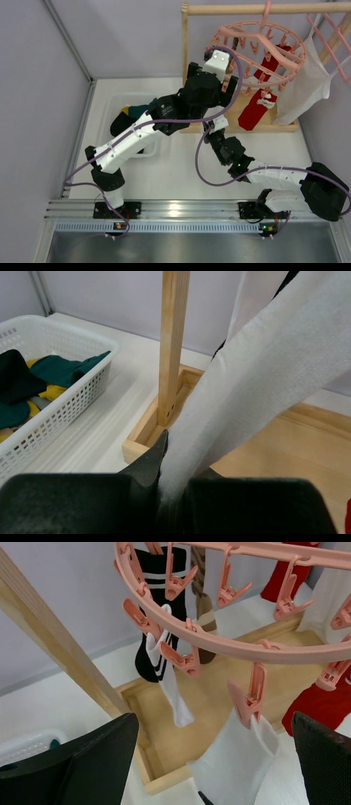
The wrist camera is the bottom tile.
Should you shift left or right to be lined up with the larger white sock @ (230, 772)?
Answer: Right, no doubt.
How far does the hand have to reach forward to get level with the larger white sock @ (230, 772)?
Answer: Close to 2.3 centimetres.
